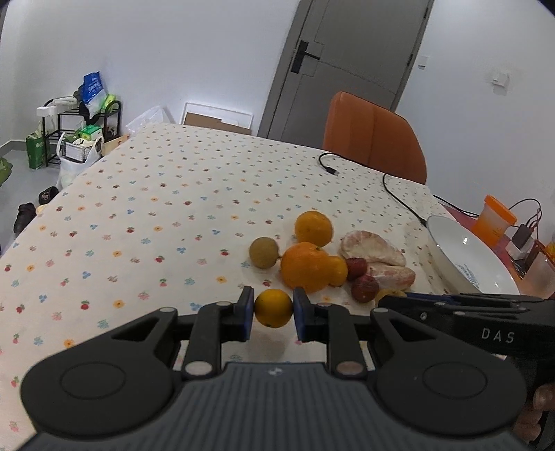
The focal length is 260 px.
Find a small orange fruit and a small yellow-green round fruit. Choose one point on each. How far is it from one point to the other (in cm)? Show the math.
Small orange fruit: pixel (313, 226), depth ≈ 24.7 cm
Small yellow-green round fruit: pixel (263, 251), depth ≈ 21.0 cm
Gap across the image ≈ 5.0 cm
Depth gap = 24.7 − 21.0 = 3.7 cm
Total distance = √(gap across the image² + depth gap²) = √(5.0² + 3.7²) = 6.2 cm
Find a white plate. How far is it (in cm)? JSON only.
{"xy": [465, 262], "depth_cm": 34.4}
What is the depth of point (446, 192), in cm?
110.6
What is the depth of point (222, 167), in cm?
35.6
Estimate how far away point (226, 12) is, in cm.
114.6
